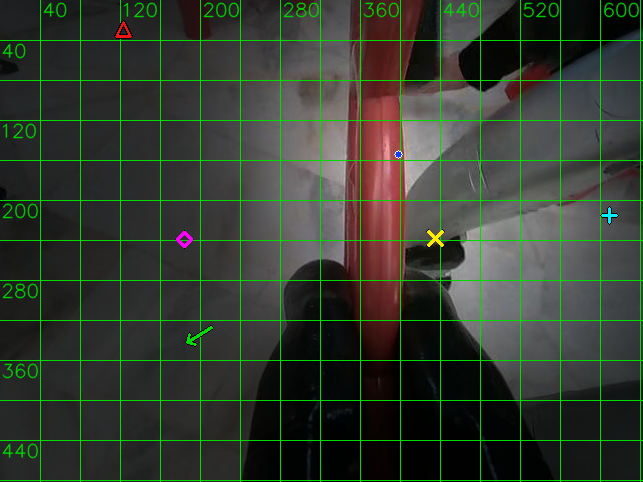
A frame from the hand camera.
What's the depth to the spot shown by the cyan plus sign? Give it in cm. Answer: 94.4cm
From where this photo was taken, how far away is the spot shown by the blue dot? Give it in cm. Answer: 7.3cm
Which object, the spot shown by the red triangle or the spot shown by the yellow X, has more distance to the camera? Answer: the spot shown by the red triangle
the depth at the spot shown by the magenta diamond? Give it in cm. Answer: 89.6cm
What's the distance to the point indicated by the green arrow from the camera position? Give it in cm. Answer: 84.3cm
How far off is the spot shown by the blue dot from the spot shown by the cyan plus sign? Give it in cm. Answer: 108.4cm
